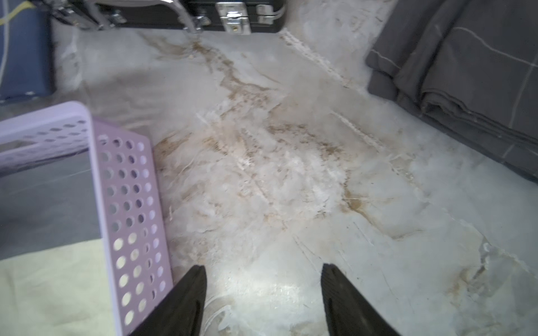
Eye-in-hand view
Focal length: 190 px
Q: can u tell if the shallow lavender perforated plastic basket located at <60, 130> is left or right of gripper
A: left
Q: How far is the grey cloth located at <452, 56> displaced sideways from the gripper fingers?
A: right 0.18 metres
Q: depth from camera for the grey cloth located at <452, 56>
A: about 0.18 metres
